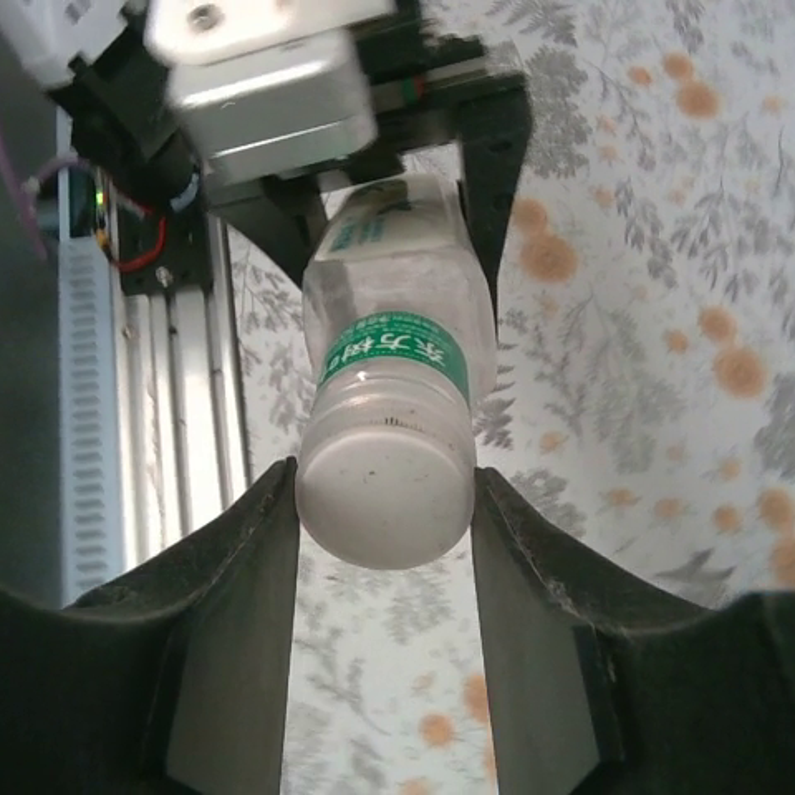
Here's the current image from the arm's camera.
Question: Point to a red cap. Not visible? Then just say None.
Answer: None

Question: Give the pixel coordinates of a white cap. Not visible? Then just say None.
Answer: (381,499)

